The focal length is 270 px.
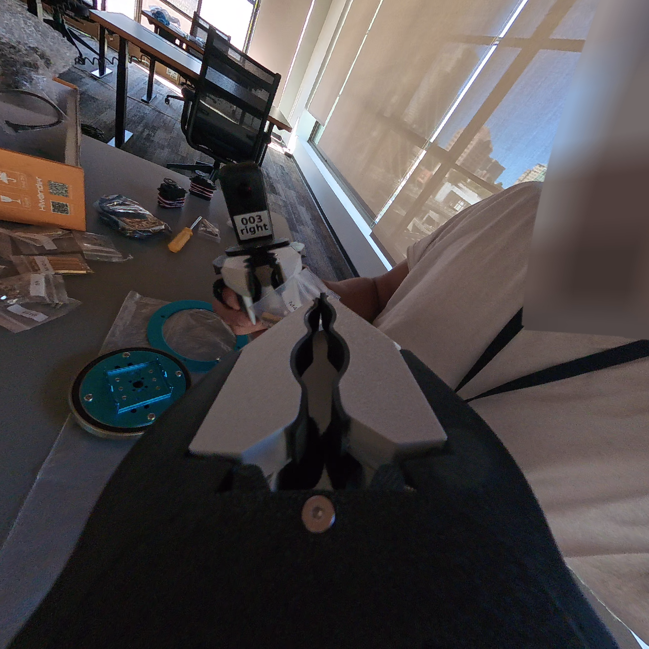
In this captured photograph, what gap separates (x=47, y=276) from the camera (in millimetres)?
290

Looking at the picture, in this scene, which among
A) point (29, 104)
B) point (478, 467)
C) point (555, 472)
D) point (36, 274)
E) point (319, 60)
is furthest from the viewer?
point (319, 60)

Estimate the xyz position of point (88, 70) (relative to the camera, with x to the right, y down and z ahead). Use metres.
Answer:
(-2.509, -2.692, 2.889)

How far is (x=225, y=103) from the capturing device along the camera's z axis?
185.2 centimetres

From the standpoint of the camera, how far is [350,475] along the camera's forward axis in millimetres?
269

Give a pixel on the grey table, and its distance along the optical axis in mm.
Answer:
(35, 368), 241 mm

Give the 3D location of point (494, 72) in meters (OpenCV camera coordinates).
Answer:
(1.211, -1.795, 1.937)

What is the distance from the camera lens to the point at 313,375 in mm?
406

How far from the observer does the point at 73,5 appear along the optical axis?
2728mm

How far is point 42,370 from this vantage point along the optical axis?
243 millimetres

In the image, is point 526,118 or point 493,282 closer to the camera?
point 493,282

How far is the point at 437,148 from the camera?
2.266 metres

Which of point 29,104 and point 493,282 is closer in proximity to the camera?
point 493,282

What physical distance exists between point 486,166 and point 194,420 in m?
2.452

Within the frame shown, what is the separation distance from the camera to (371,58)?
3.207 m

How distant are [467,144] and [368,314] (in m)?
2.267

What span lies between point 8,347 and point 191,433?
0.304 metres

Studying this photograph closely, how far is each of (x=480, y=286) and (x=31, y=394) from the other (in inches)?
18.60
